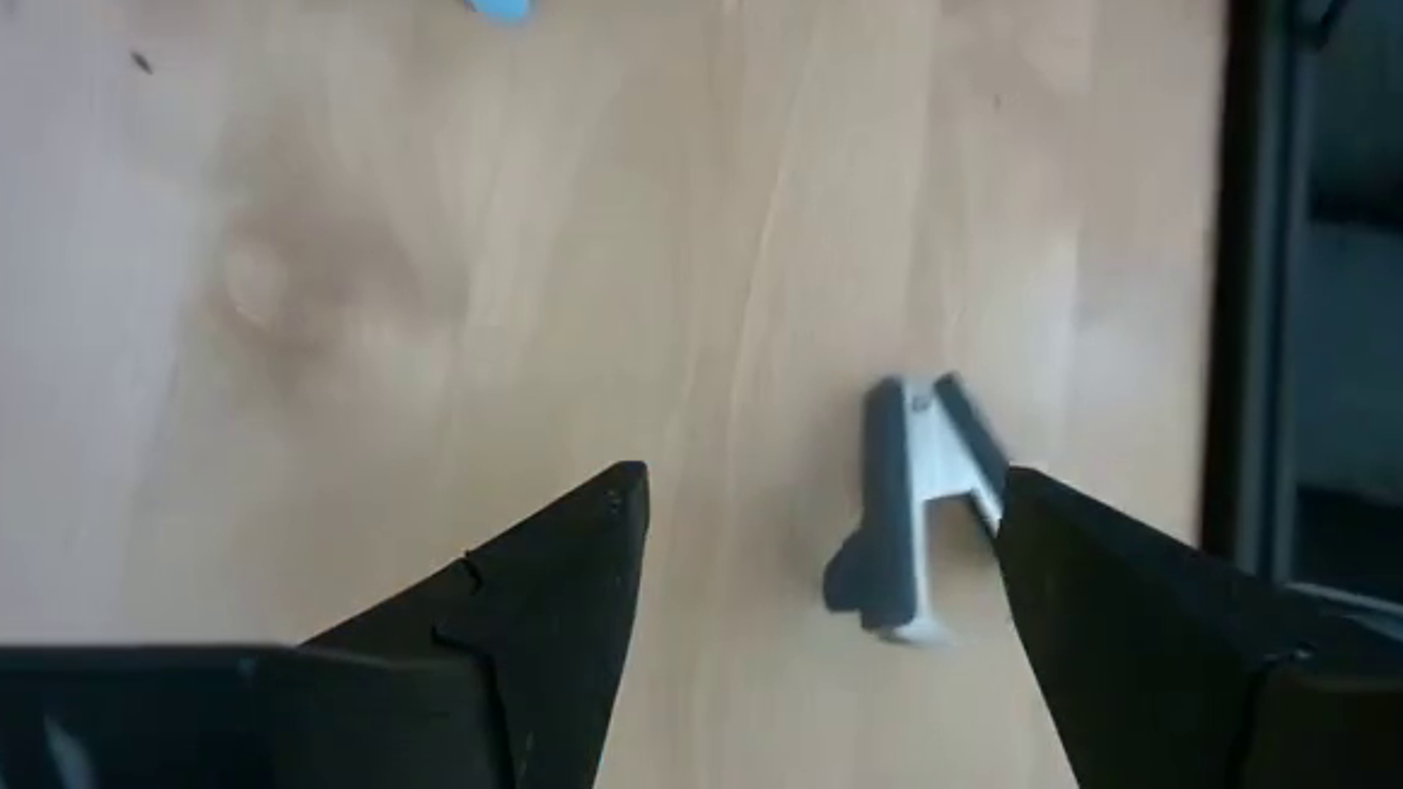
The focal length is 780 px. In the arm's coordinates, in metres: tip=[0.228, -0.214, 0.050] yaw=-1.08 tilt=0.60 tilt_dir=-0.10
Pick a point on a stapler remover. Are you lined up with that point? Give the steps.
Stapler remover: at (904, 512)
Where the gripper would land if it went straight down: (697, 489)
Offset right in the picture: about 0.038 m
Offset up in the picture: about -0.005 m
Picture right, in the arm's axes = (cos(yaw), sin(yaw)) = (cos(-1.08), sin(-1.08)) = (0.471, -0.882)
Picture up, in the arm's axes = (-sin(yaw), cos(yaw)) = (0.882, 0.471)
Move = offset right * picture right + offset up * picture up = 0.038 * (0.471, -0.882) + (-0.005) * (0.882, 0.471) = (0.013, -0.036) m
Goal = tip + move = (0.228, -0.214) + (0.013, -0.036) = (0.241, -0.250) m
Distance to move = sqrt(0.013^2 + (-0.036)^2) = 0.038 m
Lined up (within 0.02 m)? 0.038 >= 0.02, so no
